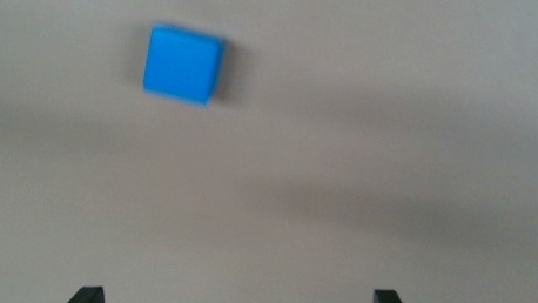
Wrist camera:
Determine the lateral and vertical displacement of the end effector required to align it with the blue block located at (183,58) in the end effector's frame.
Just 2.1 inches left and 3.8 inches up.
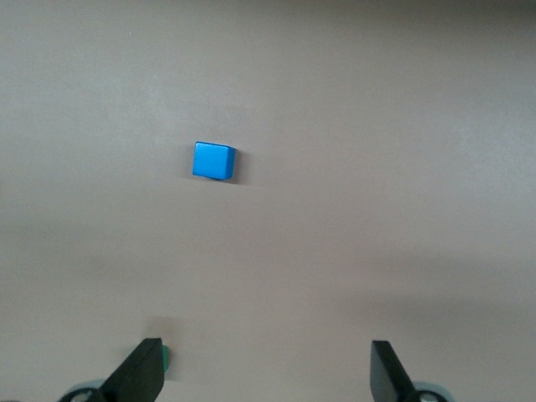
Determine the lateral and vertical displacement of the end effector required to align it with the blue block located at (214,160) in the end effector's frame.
Just 4.1 inches left and 4.2 inches up.
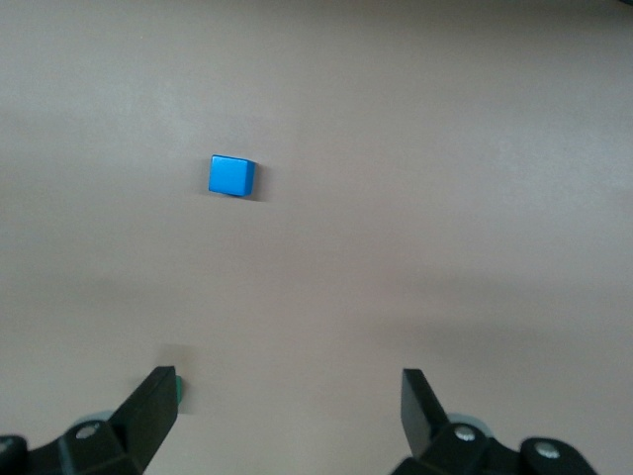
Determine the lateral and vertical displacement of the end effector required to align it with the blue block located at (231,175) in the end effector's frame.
Just 4.1 inches left and 4.1 inches up.
